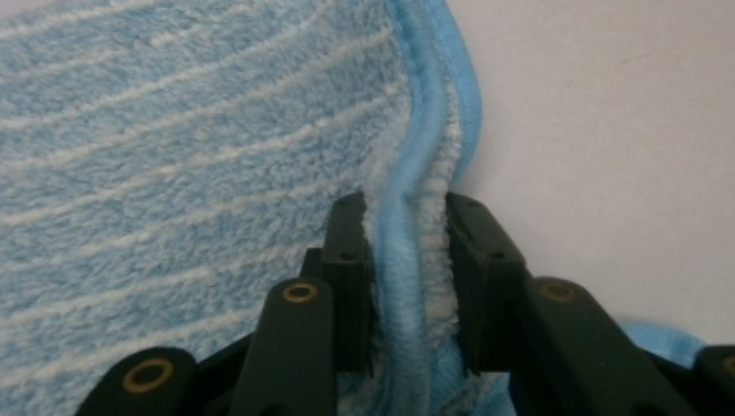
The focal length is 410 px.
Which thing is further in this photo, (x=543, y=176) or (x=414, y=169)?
(x=543, y=176)

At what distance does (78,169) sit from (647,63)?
16.4 centimetres

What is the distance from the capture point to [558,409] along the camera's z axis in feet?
0.184

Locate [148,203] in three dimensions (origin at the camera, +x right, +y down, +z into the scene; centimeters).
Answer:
(-4.8, -0.1, 8.9)

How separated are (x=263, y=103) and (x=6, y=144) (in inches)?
2.35

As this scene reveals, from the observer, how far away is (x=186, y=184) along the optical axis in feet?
0.296

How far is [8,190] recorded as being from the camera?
0.090 m

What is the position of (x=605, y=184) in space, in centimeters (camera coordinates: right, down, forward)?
(6.9, -0.7, 11.8)

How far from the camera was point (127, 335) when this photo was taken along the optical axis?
82mm

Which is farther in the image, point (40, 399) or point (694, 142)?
point (694, 142)

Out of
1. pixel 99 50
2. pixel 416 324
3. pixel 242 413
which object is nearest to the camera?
pixel 242 413

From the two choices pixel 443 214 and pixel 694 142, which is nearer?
pixel 443 214

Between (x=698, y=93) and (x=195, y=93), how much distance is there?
145 mm

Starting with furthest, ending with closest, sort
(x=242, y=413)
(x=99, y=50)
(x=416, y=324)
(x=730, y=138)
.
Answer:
(x=730, y=138) → (x=99, y=50) → (x=416, y=324) → (x=242, y=413)

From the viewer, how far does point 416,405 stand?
77 millimetres

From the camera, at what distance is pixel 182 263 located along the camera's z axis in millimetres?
86

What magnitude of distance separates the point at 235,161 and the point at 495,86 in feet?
0.284

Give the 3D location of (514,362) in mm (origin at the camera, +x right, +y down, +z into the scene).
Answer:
(25, 26, 69)

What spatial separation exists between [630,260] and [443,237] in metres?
0.063

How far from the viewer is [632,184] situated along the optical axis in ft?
0.386

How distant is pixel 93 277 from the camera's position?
85 millimetres

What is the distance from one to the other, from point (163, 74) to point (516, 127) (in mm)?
100

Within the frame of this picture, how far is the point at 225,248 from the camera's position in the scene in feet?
0.283
